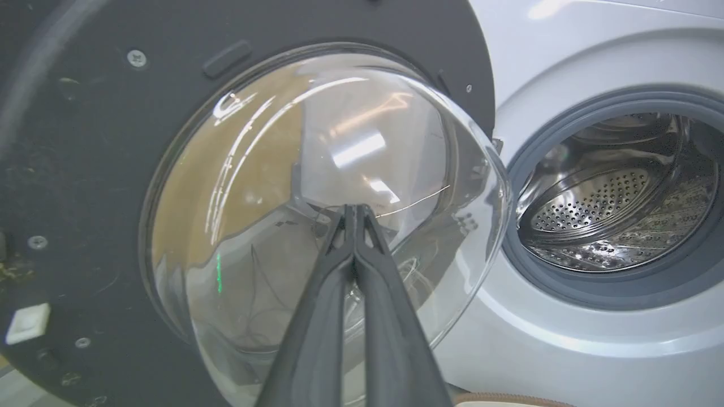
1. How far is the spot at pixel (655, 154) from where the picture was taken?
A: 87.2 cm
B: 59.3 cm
B
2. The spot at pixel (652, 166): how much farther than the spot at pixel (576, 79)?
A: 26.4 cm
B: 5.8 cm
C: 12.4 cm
A
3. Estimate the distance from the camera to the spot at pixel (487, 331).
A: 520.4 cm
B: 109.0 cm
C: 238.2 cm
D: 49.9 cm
D
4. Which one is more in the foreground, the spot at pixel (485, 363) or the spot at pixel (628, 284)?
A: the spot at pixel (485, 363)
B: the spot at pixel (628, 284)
B
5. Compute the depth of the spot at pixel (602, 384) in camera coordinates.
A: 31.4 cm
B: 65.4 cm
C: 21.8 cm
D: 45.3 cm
D
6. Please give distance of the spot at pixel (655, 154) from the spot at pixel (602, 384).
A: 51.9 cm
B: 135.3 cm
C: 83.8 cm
A
